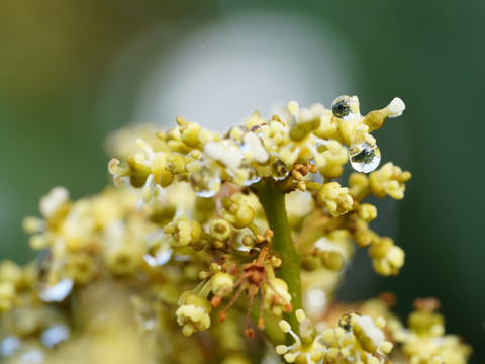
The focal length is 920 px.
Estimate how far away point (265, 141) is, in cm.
6.7
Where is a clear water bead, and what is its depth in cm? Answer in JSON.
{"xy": [53, 278], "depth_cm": 8.5}
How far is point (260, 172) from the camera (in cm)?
6.7
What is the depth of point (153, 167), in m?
0.071
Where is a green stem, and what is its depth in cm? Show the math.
Location: (282, 242)
Edge pixels: (268, 179), (296, 331)
Span in the image = sqrt((296 - 268)^2 + (331 - 179)^2) = 155 px
Actual span: about 1.2 cm
Distance = focal length * actual span / span in the image = 920 * 1.2 / 155 = 7.1 cm
